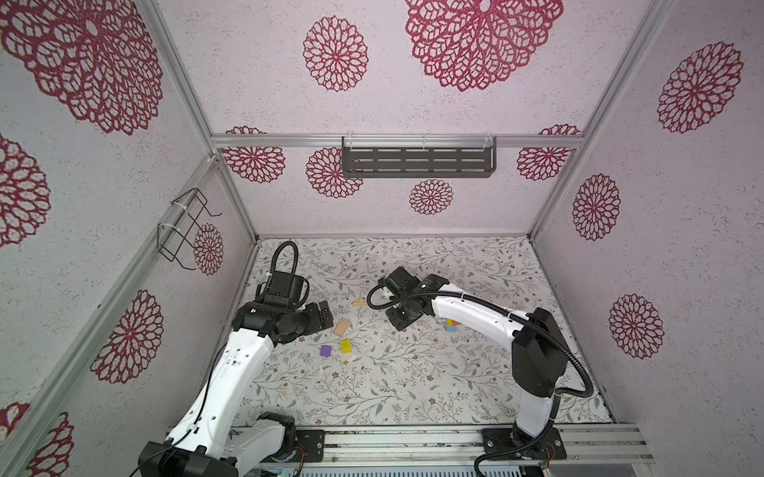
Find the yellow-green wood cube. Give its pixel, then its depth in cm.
(346, 347), 92.4 cm
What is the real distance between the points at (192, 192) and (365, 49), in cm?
61.3
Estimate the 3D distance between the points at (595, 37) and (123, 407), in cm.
143.4
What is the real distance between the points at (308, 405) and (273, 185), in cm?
75.8
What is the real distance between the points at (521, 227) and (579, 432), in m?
0.767
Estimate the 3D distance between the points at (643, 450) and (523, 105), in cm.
98.9
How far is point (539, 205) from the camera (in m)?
1.178
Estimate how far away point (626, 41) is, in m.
0.765
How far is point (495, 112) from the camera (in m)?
0.903
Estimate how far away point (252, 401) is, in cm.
82.7
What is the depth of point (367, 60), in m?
0.794
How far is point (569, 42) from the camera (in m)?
0.764
